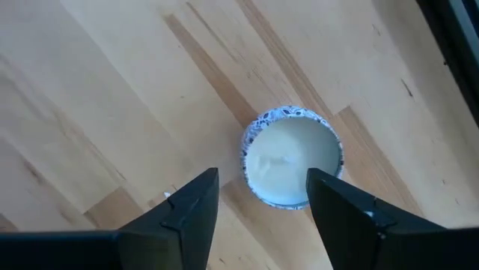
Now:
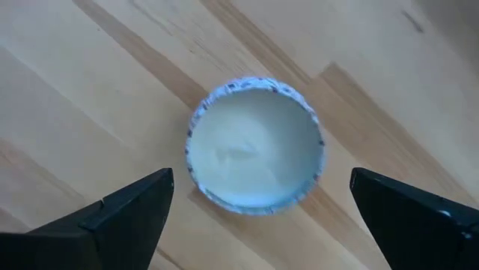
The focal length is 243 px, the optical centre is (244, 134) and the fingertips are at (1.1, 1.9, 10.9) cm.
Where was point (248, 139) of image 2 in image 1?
[288, 153]
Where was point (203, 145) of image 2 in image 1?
[256, 151]
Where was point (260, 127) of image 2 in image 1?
[300, 144]
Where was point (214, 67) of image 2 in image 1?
[263, 92]
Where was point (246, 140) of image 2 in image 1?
[286, 153]
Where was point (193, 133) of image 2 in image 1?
[254, 140]
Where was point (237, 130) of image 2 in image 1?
[282, 145]
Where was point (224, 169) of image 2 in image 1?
[267, 171]
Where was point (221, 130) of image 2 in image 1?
[271, 142]
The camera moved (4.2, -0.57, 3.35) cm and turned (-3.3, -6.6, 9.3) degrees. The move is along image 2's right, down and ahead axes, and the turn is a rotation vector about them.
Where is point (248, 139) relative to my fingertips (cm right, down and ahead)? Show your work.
In image 1: (288, 153)
Lens distortion: small
With the camera's turn undone = (288, 153) rotated by (3.3, 6.6, -9.3) degrees = (319, 129)
Shift in x = 319 - 248 = 71 px
Pixels from centre = 319 - 244 = 75 px
Depth = (focal length · move right - pixels from centre · move ahead) / shift = (243 · 4.2 - 75 · 3.35) / 71 = (1020.6 - 251.25) / 71 = 769.35 / 71 = 10.8 cm
Right of the camera = (x - centre x) · depth / focal length = (248 - 244) · 10.8 / 243 = 0.2 cm
Down from the camera = (y - centre y) · depth / focal length = (139 - 134) · 10.8 / 243 = 0.2 cm
From the fingertips = (right, down, depth) - fingertips = (0.2, 0.2, 10.8) - (1.1, 1.9, 10.9) = (-0.9, -1.7, -0.1) cm
Between the fingers? maybe
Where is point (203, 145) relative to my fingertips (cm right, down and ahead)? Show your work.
In image 1: (256, 151)
Lens distortion: small
With the camera's turn undone = (256, 151) rotated by (3.3, 6.6, -9.3) degrees = (286, 133)
Shift in x = 286 - 203 = 83 px
Pixels from centre = 286 - 244 = 42 px
Depth = (focal length · move right - pixels from centre · move ahead) / shift = (243 · 4.2 - 42 · 3.35) / 83 = (1020.6 - 140.7) / 83 = 879.9 / 83 = 10.6 cm
Right of the camera = (x - centre x) · depth / focal length = (203 - 244) · 10.6 / 243 = -1.8 cm
Down from the camera = (y - centre y) · depth / focal length = (145 - 134) · 10.6 / 243 = 0.5 cm
From the fingertips = (right, down, depth) - fingertips = (-1.8, 0.5, 10.6) - (1.1, 1.9, 10.9) = (-2.9, -1.4, -0.3) cm
Between the fingers? maybe
